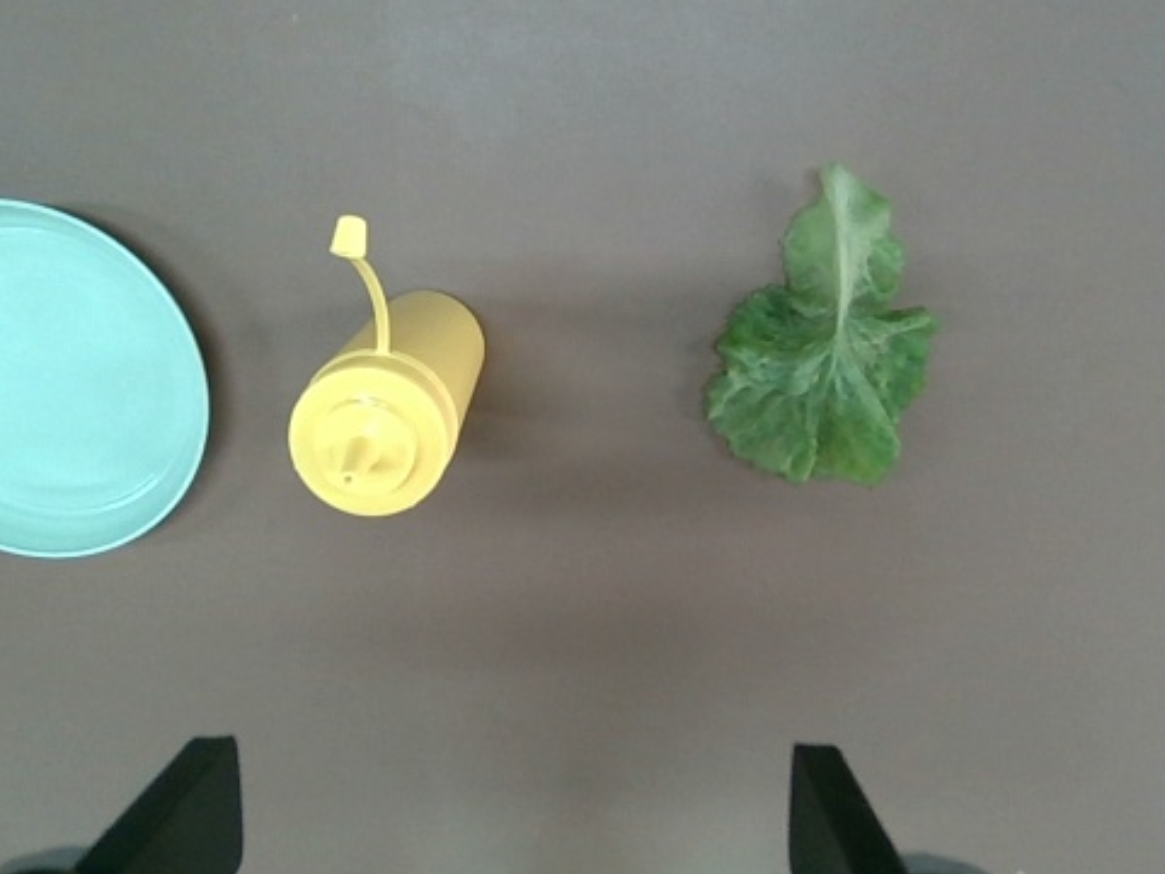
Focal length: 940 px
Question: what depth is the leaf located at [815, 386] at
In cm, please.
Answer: Approx. 50.4 cm.

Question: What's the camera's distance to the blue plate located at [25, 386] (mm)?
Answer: Approx. 517 mm.

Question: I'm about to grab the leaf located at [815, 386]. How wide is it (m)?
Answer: Approx. 0.108 m.

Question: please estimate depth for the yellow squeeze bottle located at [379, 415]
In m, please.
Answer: Approx. 0.351 m.

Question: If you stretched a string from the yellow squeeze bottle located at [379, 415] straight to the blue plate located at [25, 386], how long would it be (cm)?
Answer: Approx. 28.8 cm.

